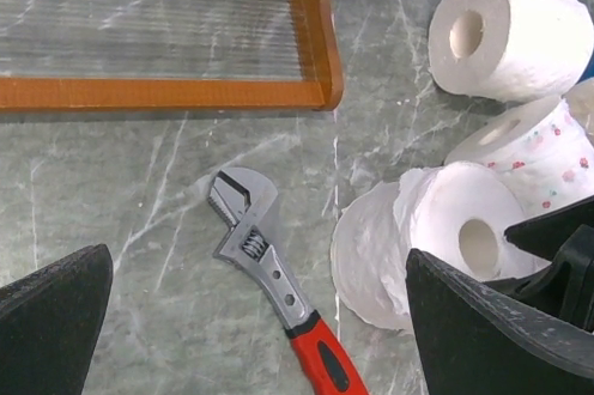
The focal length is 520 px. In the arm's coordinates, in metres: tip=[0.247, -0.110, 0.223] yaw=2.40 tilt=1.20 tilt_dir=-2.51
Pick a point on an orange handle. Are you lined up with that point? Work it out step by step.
Orange handle: at (326, 363)
Where the gripper would land if it went straight down: (117, 301)
Error right in the image: about 0.147 m
Error up in the image: about -0.039 m
Image right, in the arm's axes = (cos(yaw), sin(yaw)) = (cos(2.40), sin(2.40)) = (-0.737, 0.675)
Image up, in the arm's axes = (-sin(yaw), cos(yaw)) = (-0.675, -0.737)
Move = error right * image right + error up * image up = 0.147 * (-0.737, 0.675) + (-0.039) * (-0.675, -0.737) = (-0.082, 0.128) m
Goal = tip + move = (0.247, -0.110) + (-0.082, 0.128) = (0.165, 0.018) m
Length of the move = sqrt((-0.082)^2 + 0.128^2) = 0.152 m
Lined up (within 0.02 m)? 0.152 >= 0.02, so no
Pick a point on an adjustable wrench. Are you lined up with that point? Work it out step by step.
Adjustable wrench: at (242, 194)
Where the gripper would land if it went straight down: (117, 301)
Error right in the image: about 0.078 m
Error up in the image: about 0.078 m
Image right, in the arm's axes = (cos(yaw), sin(yaw)) = (cos(2.40), sin(2.40)) = (-0.737, 0.675)
Image up, in the arm's axes = (-sin(yaw), cos(yaw)) = (-0.675, -0.737)
Move = error right * image right + error up * image up = 0.078 * (-0.737, 0.675) + 0.078 * (-0.675, -0.737) = (-0.110, -0.005) m
Goal = tip + move = (0.247, -0.110) + (-0.110, -0.005) = (0.137, -0.115) m
Length of the move = sqrt((-0.110)^2 + (-0.005)^2) = 0.110 m
Lined up (within 0.02 m)? 0.110 >= 0.02, so no
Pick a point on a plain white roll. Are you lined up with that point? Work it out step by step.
Plain white roll: at (513, 36)
Where the gripper would land if it went straight down: (117, 301)
Error right in the image: about 0.271 m
Error up in the image: about 0.215 m
Image right, in the arm's axes = (cos(yaw), sin(yaw)) = (cos(2.40), sin(2.40)) = (-0.737, 0.675)
Image up, in the arm's axes = (-sin(yaw), cos(yaw)) = (-0.675, -0.737)
Move = error right * image right + error up * image up = 0.271 * (-0.737, 0.675) + 0.215 * (-0.675, -0.737) = (-0.345, 0.024) m
Goal = tip + move = (0.247, -0.110) + (-0.345, 0.024) = (-0.098, -0.086) m
Length of the move = sqrt((-0.345)^2 + 0.024^2) = 0.346 m
Lined up (within 0.02 m)? 0.346 >= 0.02, so no
